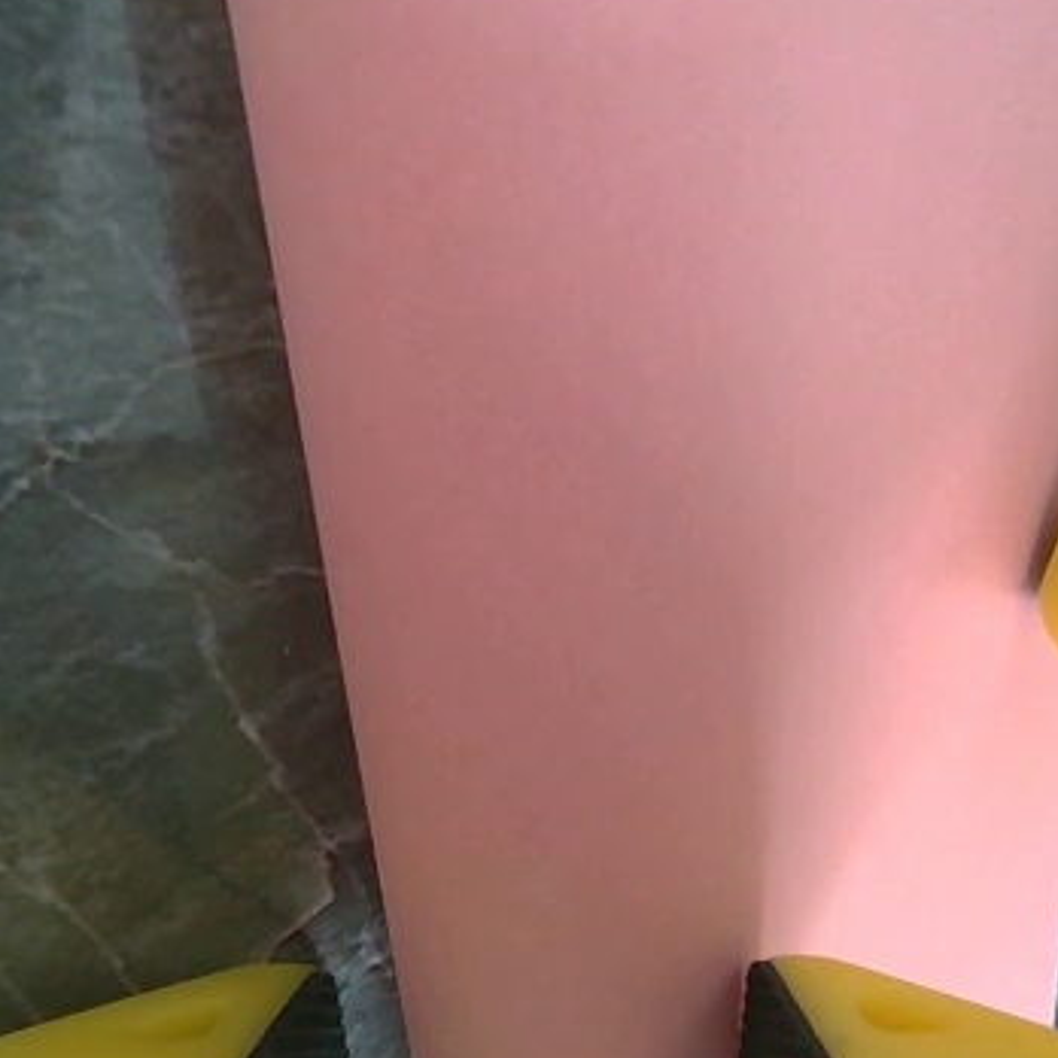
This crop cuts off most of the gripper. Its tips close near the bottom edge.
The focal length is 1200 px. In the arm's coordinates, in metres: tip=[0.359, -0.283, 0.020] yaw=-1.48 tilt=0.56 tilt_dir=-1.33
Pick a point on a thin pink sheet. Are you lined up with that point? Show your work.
Thin pink sheet: at (719, 168)
Spot straight below the gripper: (518, 991)
Error right in the image ~ 0.018 m
Error up in the image ~ 0.062 m
Image right, in the arm's axes = (cos(yaw), sin(yaw)) = (cos(-1.48), sin(-1.48)) = (0.091, -0.996)
Image up, in the arm's axes = (-sin(yaw), cos(yaw)) = (0.996, 0.091)
Move = error right * image right + error up * image up = 0.018 * (0.091, -0.996) + 0.062 * (0.996, 0.091) = (0.063, -0.012) m
Target = tip + move = (0.359, -0.283) + (0.063, -0.012) = (0.422, -0.295) m
Length of the move = sqrt(0.063**2 + (-0.012)**2) = 0.064 m
Lined up (within 0.02 m)? 0.064 >= 0.02, so no
